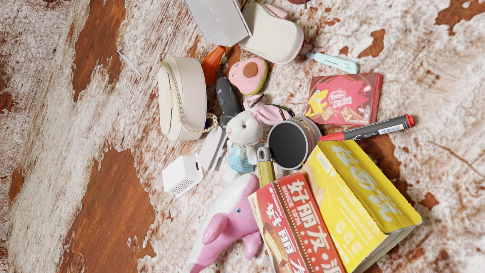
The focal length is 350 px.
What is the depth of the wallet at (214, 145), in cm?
86.1
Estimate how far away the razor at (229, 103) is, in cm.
81.4
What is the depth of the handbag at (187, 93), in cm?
89.0
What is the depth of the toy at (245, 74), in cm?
79.5
